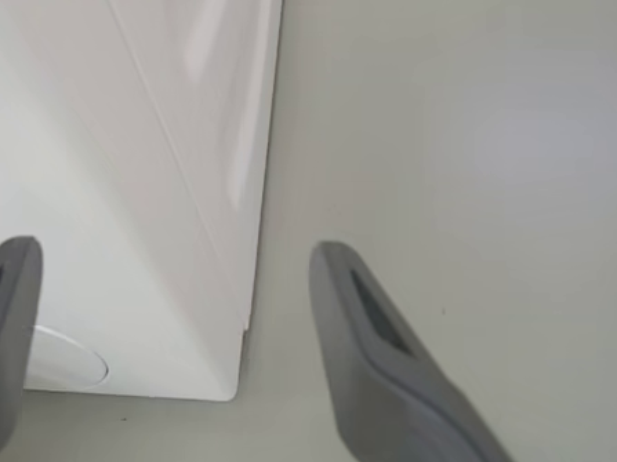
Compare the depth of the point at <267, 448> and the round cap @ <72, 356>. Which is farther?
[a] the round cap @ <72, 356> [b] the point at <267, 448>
b
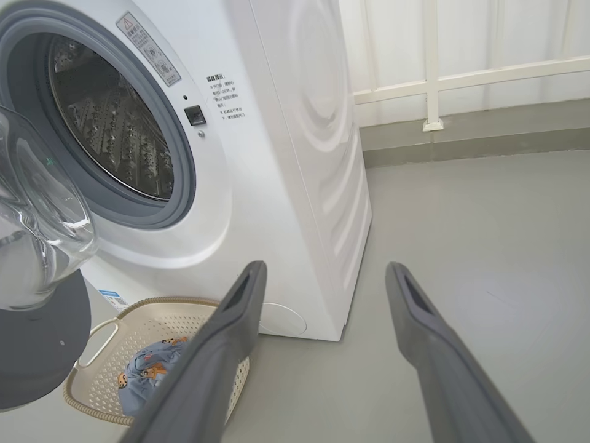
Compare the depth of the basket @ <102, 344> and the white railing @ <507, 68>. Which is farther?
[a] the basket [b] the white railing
b
